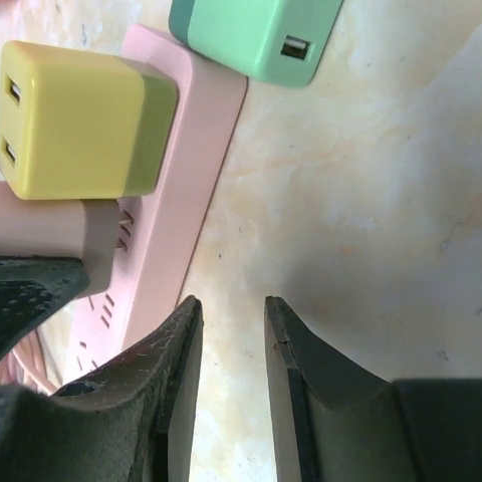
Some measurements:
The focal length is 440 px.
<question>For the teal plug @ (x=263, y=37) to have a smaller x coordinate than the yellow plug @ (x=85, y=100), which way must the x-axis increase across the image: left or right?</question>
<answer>left</answer>
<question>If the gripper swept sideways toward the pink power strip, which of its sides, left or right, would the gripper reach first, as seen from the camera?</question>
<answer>right</answer>
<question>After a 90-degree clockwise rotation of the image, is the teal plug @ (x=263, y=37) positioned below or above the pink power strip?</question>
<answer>below</answer>
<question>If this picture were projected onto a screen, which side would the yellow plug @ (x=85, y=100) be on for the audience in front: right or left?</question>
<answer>left</answer>
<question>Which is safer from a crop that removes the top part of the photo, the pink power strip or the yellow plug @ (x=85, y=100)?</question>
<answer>the pink power strip</answer>
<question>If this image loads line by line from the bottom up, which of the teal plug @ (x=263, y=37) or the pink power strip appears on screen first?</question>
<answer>the pink power strip</answer>
